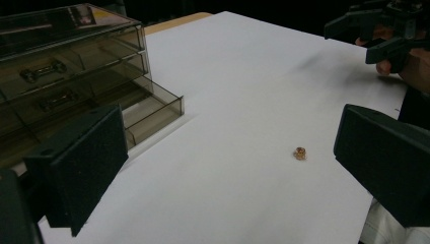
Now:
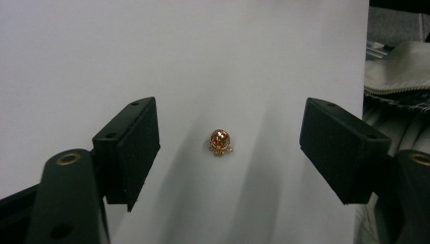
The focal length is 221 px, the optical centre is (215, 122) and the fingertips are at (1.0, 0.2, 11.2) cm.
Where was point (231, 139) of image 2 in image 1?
[306, 153]
